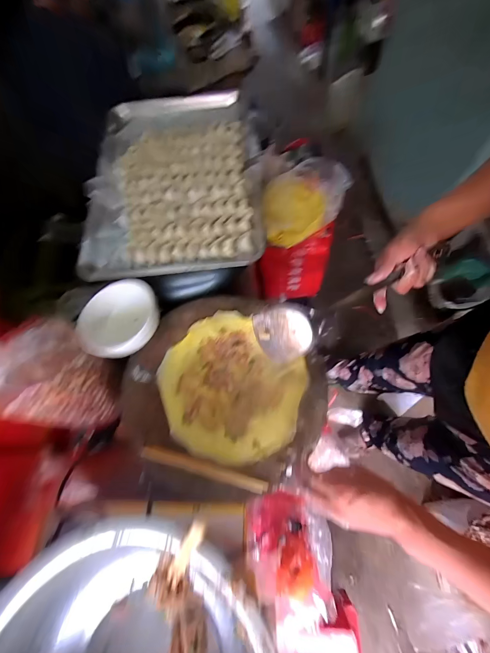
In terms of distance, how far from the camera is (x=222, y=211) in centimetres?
61.2

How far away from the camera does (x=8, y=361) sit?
39.7cm

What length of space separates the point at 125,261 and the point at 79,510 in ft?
1.529

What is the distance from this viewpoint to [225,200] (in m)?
0.614

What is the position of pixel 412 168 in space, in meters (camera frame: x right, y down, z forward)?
(0.609, -0.575, 0.979)

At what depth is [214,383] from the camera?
51.5 cm

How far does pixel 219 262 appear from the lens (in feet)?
1.779

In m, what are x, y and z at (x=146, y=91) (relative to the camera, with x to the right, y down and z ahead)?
(-0.516, -1.229, 1.405)

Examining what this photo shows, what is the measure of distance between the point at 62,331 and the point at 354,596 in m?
1.195

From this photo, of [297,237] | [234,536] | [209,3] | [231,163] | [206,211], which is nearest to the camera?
[234,536]

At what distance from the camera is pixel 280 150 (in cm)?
101.0

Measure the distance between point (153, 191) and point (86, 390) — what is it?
1.527ft

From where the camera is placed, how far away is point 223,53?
1.400 metres

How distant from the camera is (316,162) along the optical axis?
2.665 ft

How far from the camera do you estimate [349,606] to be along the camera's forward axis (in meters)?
0.634

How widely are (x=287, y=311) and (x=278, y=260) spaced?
0.657m

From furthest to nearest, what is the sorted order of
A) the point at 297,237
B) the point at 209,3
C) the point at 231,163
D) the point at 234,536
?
the point at 209,3 → the point at 297,237 → the point at 231,163 → the point at 234,536

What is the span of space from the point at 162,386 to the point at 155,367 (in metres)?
0.043

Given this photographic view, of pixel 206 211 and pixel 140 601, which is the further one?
pixel 206 211

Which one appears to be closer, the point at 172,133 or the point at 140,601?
the point at 140,601

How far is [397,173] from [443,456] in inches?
38.48

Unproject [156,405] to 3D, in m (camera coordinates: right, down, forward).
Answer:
(-0.161, 0.143, 0.486)
